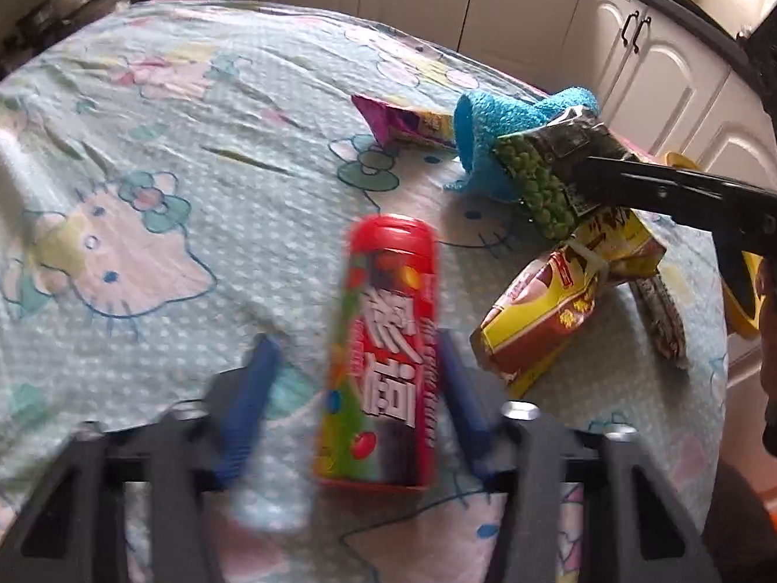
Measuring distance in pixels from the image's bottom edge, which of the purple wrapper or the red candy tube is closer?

the red candy tube

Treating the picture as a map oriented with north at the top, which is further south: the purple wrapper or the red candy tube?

the red candy tube

